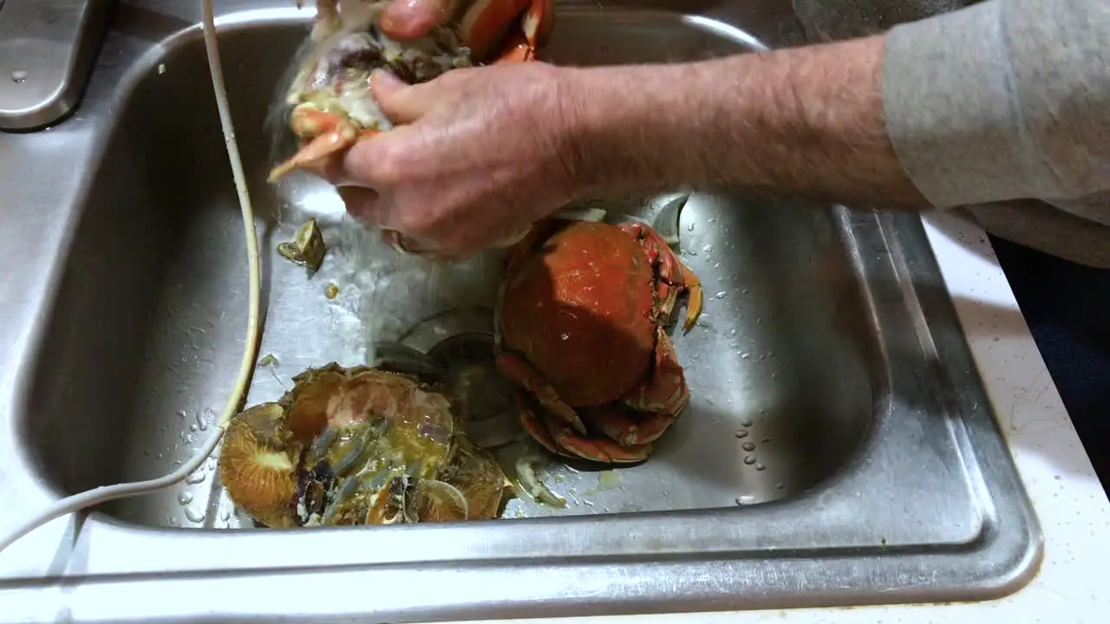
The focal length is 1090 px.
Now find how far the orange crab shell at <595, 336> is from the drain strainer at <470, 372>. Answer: Measured in 3D, the distance from the drain strainer at <470, 372> to the orange crab shell at <595, 336> is 9.1 centimetres.
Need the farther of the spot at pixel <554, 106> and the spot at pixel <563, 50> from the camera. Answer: Of the spot at pixel <554, 106> and the spot at pixel <563, 50>, the more distant from the viewpoint is the spot at pixel <563, 50>.
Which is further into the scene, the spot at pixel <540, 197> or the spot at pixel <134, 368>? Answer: In this photo, of the spot at pixel <540, 197> and the spot at pixel <134, 368>, the more distant one is the spot at pixel <134, 368>.
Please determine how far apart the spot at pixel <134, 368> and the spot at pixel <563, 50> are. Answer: The segment joining the spot at pixel <134, 368> and the spot at pixel <563, 50> has a length of 35.7 centimetres.
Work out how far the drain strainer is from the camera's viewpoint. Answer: The drain strainer appears at a camera distance of 74.1 centimetres.
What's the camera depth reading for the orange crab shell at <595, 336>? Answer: Seen from the camera, the orange crab shell at <595, 336> lies at a depth of 71.8 centimetres.
